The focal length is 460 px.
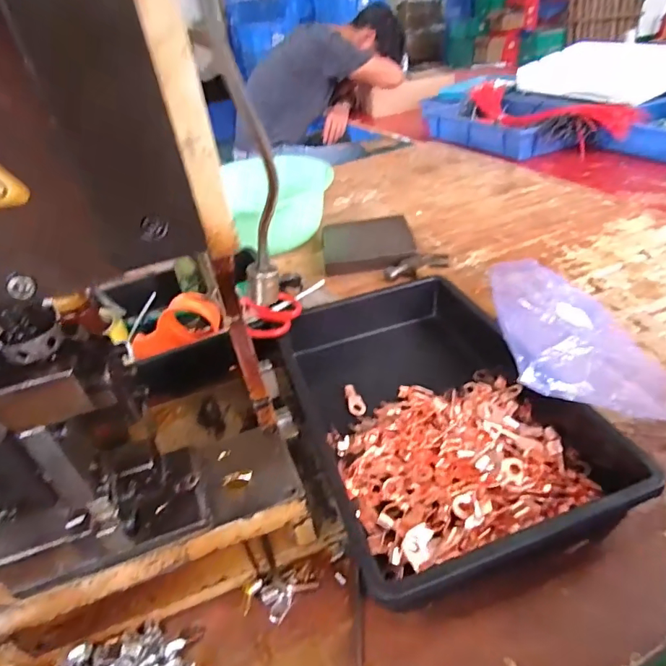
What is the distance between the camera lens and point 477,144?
1267 millimetres

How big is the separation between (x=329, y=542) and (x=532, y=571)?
0.165m

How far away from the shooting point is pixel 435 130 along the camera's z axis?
57.05 inches

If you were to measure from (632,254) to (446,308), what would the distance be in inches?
13.83

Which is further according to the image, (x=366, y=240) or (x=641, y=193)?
(x=641, y=193)

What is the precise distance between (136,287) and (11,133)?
53.8 centimetres

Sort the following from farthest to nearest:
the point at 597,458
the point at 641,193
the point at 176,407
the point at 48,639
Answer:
1. the point at 641,193
2. the point at 176,407
3. the point at 597,458
4. the point at 48,639

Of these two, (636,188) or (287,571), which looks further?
(636,188)

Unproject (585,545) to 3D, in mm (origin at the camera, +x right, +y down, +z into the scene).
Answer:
(205, 172, 373)

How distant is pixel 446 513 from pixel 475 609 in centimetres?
7.4

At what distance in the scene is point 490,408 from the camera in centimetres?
46.3

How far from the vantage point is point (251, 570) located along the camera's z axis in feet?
1.253

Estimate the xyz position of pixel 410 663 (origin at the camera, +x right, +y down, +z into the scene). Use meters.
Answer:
(0.055, 0.235, 0.325)

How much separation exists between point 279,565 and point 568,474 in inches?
10.17

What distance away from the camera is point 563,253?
756 millimetres

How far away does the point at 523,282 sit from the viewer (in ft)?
1.852

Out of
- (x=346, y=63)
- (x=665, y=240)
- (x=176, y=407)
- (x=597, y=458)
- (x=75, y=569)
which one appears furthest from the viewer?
(x=346, y=63)

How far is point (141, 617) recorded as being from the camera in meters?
0.362

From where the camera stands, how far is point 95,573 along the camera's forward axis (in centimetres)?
32.2

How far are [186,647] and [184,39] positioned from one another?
1.295ft

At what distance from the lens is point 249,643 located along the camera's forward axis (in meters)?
0.349

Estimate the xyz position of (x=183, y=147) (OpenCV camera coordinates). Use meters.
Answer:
(-0.068, -0.084, 0.210)
